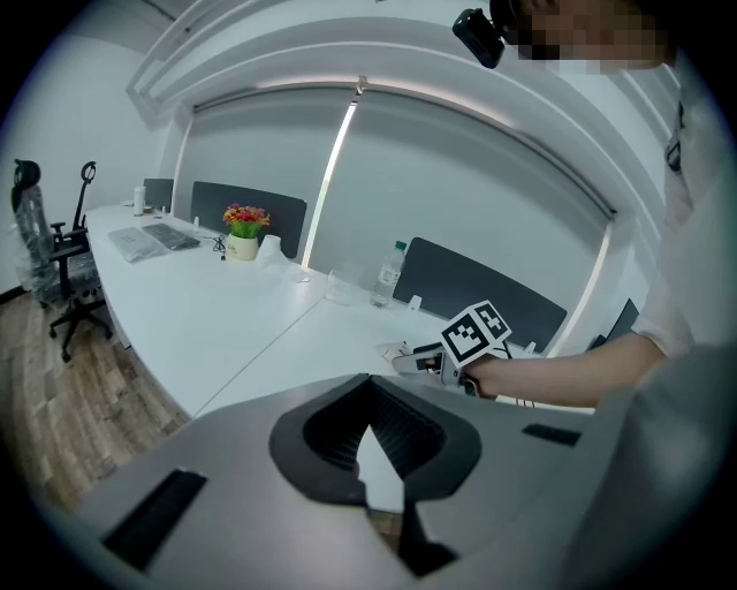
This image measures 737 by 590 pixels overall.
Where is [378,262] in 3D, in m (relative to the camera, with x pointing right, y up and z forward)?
(0.052, 0.147, 0.902)

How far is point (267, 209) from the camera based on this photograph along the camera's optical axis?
0.60m

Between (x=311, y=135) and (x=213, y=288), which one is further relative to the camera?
(x=311, y=135)

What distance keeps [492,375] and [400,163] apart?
917 mm

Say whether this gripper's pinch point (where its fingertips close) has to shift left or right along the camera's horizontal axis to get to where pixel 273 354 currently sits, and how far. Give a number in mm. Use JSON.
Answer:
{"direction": "left", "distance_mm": 167}

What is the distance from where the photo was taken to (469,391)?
0.742 ft

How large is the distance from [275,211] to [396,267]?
0.51 meters

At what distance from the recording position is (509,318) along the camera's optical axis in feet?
1.90

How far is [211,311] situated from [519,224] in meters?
1.23

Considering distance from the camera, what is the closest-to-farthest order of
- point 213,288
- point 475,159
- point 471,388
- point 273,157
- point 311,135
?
point 471,388, point 213,288, point 475,159, point 311,135, point 273,157

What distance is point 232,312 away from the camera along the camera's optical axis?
0.995 feet

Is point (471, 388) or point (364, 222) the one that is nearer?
point (471, 388)

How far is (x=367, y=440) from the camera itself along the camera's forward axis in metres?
0.18

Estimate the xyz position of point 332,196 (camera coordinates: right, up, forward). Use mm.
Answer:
(-190, 496, 846)

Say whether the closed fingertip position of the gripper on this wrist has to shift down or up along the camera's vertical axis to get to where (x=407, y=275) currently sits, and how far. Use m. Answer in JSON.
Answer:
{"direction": "up", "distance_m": 0.103}

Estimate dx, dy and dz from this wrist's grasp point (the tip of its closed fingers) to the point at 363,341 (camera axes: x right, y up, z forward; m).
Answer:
(-0.019, -0.061, 0.268)

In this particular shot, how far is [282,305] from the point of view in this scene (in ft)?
1.29

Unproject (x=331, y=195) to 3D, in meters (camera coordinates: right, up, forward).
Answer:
(-0.197, 0.503, 0.845)

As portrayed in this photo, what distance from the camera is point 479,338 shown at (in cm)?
20.1

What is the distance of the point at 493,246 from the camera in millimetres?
758

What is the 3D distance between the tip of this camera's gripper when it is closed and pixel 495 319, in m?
0.21

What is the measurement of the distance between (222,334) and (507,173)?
122.6 cm

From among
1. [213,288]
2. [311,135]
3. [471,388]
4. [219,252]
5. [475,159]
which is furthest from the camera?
[311,135]

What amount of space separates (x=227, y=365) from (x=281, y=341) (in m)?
0.10

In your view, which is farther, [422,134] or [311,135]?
[311,135]

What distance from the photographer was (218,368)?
0.19 m

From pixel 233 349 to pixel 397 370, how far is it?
0.962 feet
